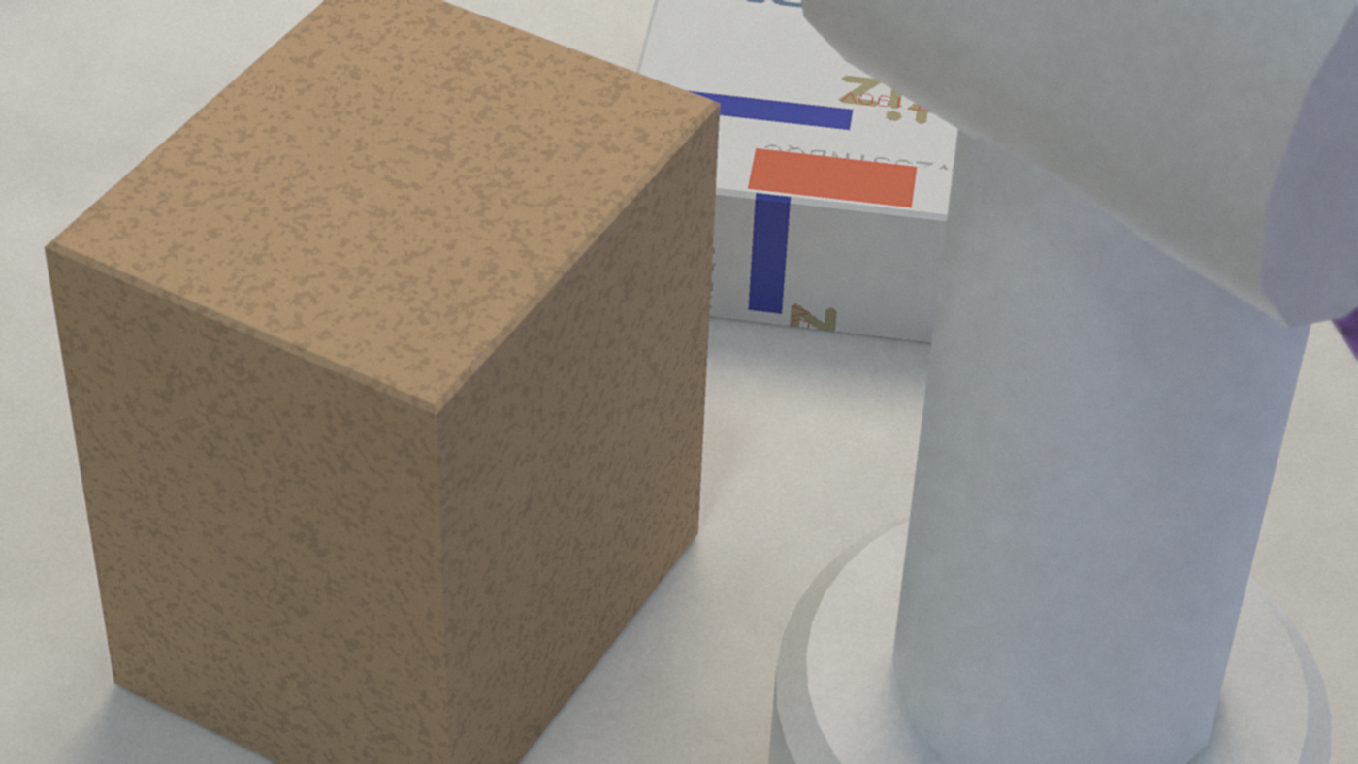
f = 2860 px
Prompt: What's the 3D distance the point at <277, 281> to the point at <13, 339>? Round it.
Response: ~14 cm

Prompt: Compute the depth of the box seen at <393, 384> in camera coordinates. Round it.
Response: ~36 cm

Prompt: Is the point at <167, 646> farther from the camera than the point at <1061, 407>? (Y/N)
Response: Y

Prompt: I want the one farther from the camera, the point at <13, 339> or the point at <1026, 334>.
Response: the point at <13, 339>

